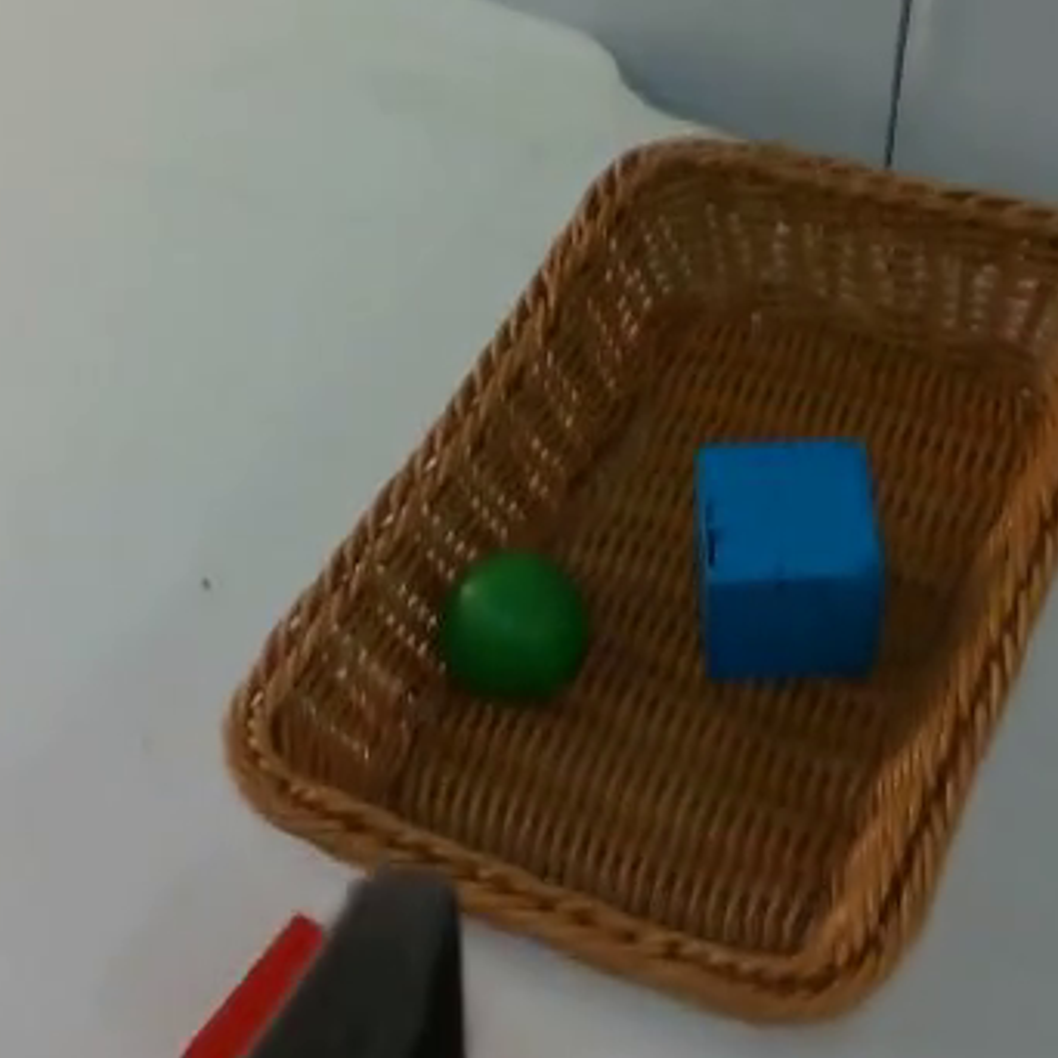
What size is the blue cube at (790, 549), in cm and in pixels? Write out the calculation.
True size ≈ 6.9 cm
Opposite edges: (790, 443), (790, 675)
Apparent size = 675 - 443 = 232 px
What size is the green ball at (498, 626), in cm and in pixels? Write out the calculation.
True size ≈ 4.3 cm
Opposite edges: (440, 626), (589, 626)
Apparent size = 589 - 440 = 149 px
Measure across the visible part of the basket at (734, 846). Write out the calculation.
True size ≈ 18.6 cm
Opposite edges: (436, 423), (1017, 662)
Apparent size = √((1017 - 436)² + (662 - 423)²) = 628 px
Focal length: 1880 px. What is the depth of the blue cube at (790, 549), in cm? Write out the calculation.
Distance from the camera = focal length · true size / apparent size = 1880 · 6.9 / 232 = 55.9 cm
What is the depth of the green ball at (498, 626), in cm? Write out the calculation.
Distance from the camera = focal length · true size / apparent size = 1880 · 4.3 / 149 = 54.3 cm
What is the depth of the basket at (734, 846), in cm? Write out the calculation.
Distance from the camera = focal length · true size / apparent size = 1880 · 18.6 / 628 = 55.7 cm
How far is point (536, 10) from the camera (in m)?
0.795
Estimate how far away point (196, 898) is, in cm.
54.7
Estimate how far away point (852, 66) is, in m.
0.724
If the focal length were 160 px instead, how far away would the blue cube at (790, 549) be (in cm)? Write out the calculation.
Distance from the camera = focal length · true size / apparent size = 160 · 6.9 / 232 = 4.8 cm
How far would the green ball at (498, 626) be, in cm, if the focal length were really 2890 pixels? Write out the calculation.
Distance from the camera = focal length · true size / apparent size = 2890 · 4.3 / 149 = 83.4 cm
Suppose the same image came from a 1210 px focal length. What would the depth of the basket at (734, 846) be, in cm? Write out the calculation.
Distance from the camera = focal length · true size / apparent size = 1210 · 18.6 / 628 = 35.8 cm
